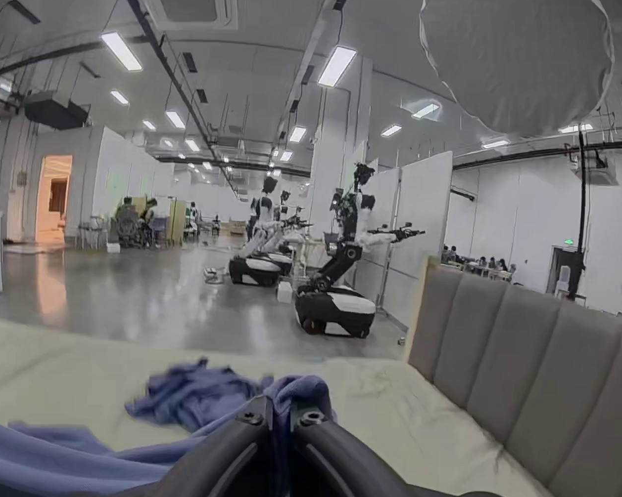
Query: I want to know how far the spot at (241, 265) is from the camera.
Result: 384.1 centimetres
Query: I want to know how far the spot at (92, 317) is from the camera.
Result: 183.7 centimetres
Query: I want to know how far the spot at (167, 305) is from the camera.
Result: 254.4 centimetres
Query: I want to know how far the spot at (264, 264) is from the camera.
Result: 397.7 centimetres
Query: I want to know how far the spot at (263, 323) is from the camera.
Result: 249.3 centimetres
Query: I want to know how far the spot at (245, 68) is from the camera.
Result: 656.4 centimetres
